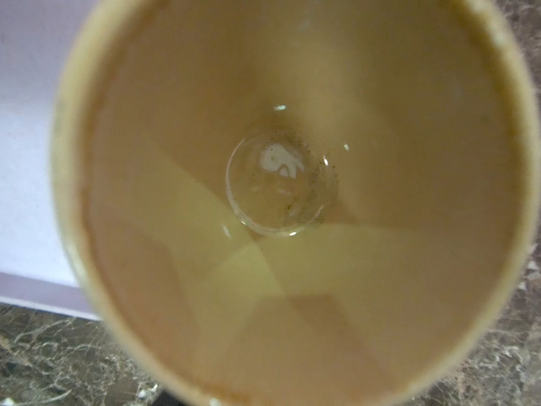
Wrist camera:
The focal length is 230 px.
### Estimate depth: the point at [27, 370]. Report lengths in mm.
135 millimeters

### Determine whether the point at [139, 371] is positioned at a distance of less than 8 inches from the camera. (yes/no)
yes

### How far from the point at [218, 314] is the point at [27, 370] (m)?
0.163 meters

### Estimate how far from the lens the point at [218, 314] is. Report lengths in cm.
6.0 centimeters

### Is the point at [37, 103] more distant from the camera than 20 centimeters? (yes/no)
no

